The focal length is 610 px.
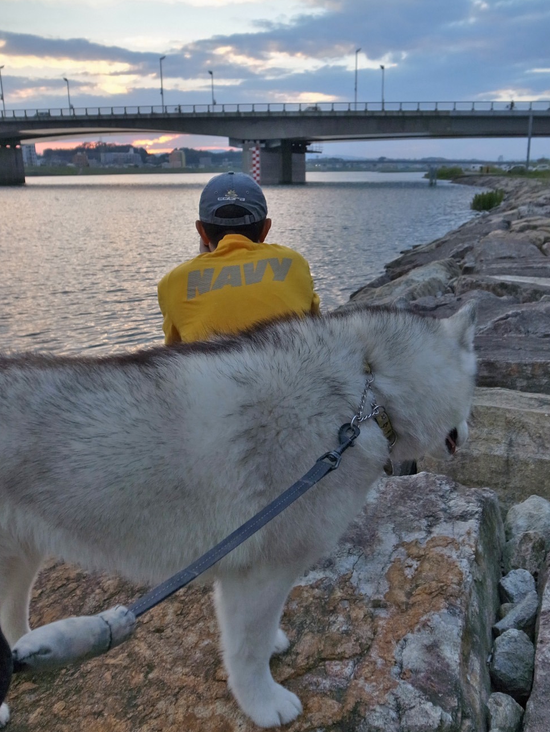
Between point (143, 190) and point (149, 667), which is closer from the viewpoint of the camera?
point (149, 667)

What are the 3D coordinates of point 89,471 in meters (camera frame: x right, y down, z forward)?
(-0.62, 0.35, 2.05)

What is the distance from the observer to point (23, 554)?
2240 millimetres

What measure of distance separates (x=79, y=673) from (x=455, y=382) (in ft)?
6.76

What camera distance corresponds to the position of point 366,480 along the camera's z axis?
245 cm

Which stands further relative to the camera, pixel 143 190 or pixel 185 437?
pixel 143 190

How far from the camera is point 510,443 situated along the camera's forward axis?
411cm

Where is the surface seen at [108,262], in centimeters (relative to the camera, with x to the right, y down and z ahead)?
(-488, -302, 1791)

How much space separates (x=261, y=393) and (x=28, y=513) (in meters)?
0.89

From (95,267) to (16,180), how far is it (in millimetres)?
70648

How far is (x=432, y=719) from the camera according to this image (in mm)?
2260

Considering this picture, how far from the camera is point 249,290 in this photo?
10.1ft

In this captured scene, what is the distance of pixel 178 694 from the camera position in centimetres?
249

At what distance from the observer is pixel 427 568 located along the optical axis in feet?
9.64

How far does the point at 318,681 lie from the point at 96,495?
1239 mm

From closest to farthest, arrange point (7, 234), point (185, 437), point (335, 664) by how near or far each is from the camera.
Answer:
point (185, 437)
point (335, 664)
point (7, 234)

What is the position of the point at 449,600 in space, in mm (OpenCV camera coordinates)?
(770, 1034, 2702)

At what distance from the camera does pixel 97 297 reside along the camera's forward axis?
1345cm

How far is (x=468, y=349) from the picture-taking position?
2817mm

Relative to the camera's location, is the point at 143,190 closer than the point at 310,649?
No

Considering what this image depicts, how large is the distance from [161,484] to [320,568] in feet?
4.21

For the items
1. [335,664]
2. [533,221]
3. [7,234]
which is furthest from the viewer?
[7,234]

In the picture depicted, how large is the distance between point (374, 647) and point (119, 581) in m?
1.36
